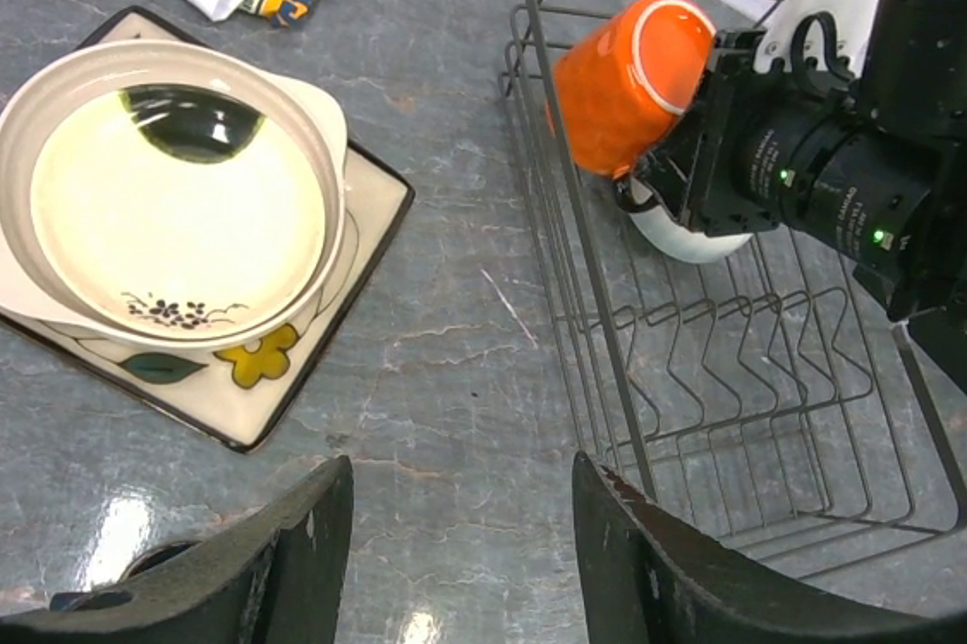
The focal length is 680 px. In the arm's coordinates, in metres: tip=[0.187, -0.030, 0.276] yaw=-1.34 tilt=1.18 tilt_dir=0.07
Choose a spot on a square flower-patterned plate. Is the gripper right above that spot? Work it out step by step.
Square flower-patterned plate: pixel (279, 363)
Where the gripper would land: (304, 537)
Offset right in the image ≈ -0.023 m
Offset up in the image ≈ 0.099 m
Image right, in the arm's axes = (cos(yaw), sin(yaw)) = (cos(-1.34), sin(-1.34)) = (0.229, -0.973)
Image up, in the arm's axes = (-sin(yaw), cos(yaw)) = (0.973, 0.229)
Move = offset right × image right + offset up × image up = -0.023 × (0.229, -0.973) + 0.099 × (0.973, 0.229) = (0.091, 0.045) m
New position = tip + move = (0.187, -0.030) + (0.091, 0.045) = (0.278, 0.015) m
Length of the move = √(0.091² + 0.045²) = 0.102 m
Lined up (within 0.02 m)? 0.102 ≥ 0.02, so no
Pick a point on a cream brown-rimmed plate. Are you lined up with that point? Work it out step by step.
Cream brown-rimmed plate: pixel (169, 200)
Where the gripper would land: (304, 537)
Offset right in the image ≈ -0.091 m
Offset up in the image ≈ 0.184 m
Image right, in the arm's axes = (cos(yaw), sin(yaw)) = (cos(-1.34), sin(-1.34)) = (0.229, -0.973)
Image up, in the arm's axes = (-sin(yaw), cos(yaw)) = (0.973, 0.229)
Move = offset right × image right + offset up × image up = -0.091 × (0.229, -0.973) + 0.184 × (0.973, 0.229) = (0.158, 0.131) m
New position = tip + move = (0.187, -0.030) + (0.158, 0.131) = (0.345, 0.101) m
Length of the move = √(0.158² + 0.131²) = 0.205 m
Lined up (within 0.02 m)? 0.205 ≥ 0.02, so no
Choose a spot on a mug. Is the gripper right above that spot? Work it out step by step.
Mug: pixel (631, 79)
Where the gripper would land: (304, 537)
Offset right in the image ≈ 0.151 m
Offset up in the image ≈ 0.252 m
Image right, in the arm's axes = (cos(yaw), sin(yaw)) = (cos(-1.34), sin(-1.34)) = (0.229, -0.973)
Image up, in the arm's axes = (-sin(yaw), cos(yaw)) = (0.973, 0.229)
Move = offset right × image right + offset up × image up = 0.151 × (0.229, -0.973) + 0.252 × (0.973, 0.229) = (0.280, -0.089) m
New position = tip + move = (0.187, -0.030) + (0.280, -0.089) = (0.467, -0.119) m
Length of the move = √(0.280² + (-0.089)²) = 0.294 m
Lined up (within 0.02 m)? 0.294 ≥ 0.02, so no
